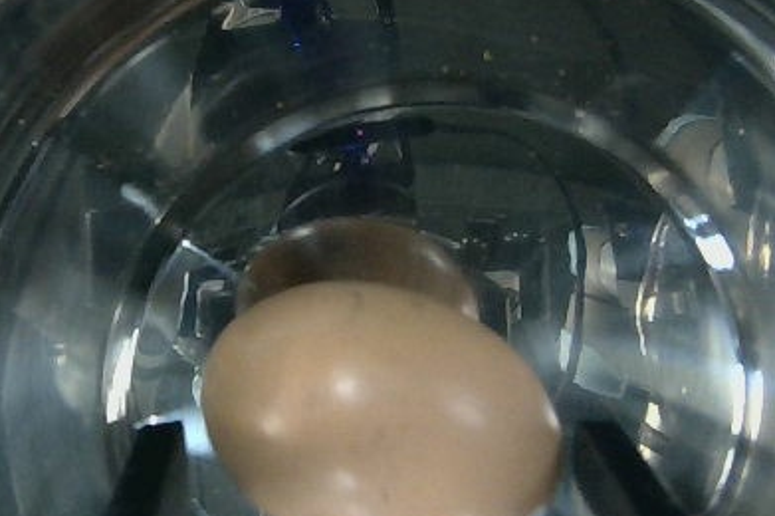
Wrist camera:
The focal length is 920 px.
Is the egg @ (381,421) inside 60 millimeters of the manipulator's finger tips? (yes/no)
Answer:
Yes
